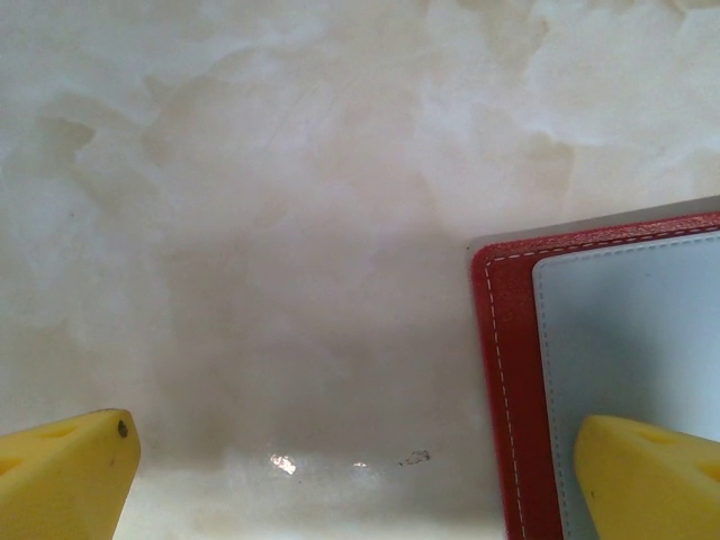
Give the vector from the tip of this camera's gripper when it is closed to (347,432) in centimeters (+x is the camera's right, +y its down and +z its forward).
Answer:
(-0.2, 0.3, 0.9)

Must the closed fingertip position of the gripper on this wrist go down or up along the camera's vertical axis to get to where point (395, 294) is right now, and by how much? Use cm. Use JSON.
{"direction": "up", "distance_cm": 3.0}

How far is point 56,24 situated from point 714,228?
15.0cm

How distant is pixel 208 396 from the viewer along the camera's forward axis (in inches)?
4.12

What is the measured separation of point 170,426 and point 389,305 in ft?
0.20

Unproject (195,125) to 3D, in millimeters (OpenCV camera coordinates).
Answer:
(-35, -33, 99)

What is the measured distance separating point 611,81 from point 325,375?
88mm

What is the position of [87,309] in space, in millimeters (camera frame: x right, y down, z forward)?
(-64, 9, 105)

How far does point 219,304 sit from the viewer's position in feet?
0.34

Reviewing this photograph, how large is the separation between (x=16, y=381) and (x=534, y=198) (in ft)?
0.43

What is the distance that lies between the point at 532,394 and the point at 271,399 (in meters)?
0.06

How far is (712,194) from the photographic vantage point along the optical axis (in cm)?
9.2

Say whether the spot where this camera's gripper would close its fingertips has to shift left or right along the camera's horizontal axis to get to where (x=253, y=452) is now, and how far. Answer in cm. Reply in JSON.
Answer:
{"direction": "left", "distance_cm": 2.4}

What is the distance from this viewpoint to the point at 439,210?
0.317 ft

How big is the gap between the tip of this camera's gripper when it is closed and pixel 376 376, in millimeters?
14

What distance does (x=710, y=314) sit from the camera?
9.1 centimetres

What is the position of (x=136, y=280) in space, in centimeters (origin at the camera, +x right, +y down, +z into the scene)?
(-5.1, 0.2, 10.3)

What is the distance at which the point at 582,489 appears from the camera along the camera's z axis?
3.64 inches

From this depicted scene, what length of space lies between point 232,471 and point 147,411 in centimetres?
2.5

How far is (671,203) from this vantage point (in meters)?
0.09

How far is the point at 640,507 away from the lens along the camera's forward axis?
75mm

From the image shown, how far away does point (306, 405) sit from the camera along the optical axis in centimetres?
10.3
